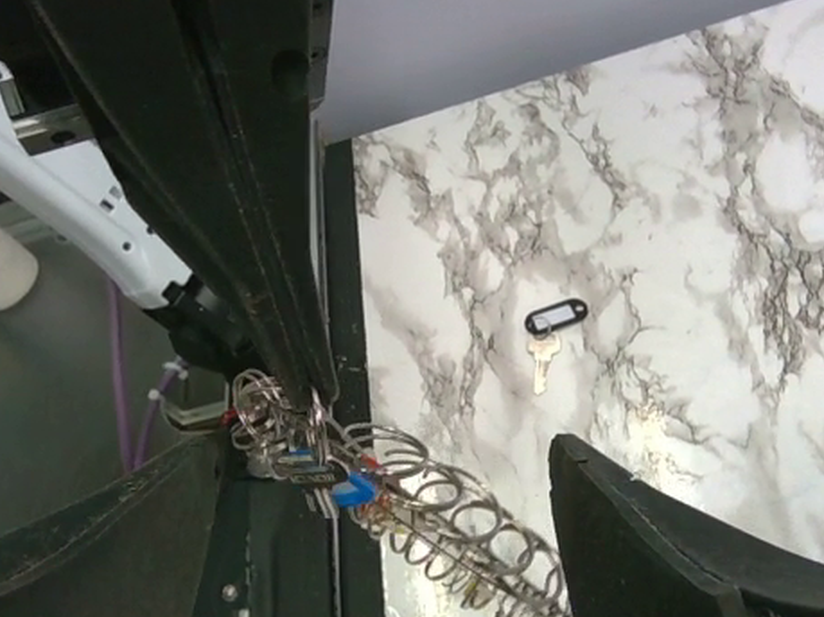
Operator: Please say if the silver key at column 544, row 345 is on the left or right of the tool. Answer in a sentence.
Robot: I'm going with right.
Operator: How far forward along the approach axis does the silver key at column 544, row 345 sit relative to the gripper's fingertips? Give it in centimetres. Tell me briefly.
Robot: Approx. 26.8 centimetres.
